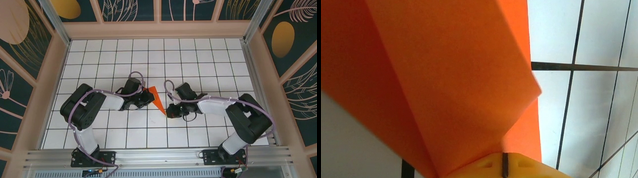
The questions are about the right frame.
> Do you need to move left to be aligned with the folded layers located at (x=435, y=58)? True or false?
True.
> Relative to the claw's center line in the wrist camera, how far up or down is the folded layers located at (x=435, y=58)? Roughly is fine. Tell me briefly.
About 51 mm up.
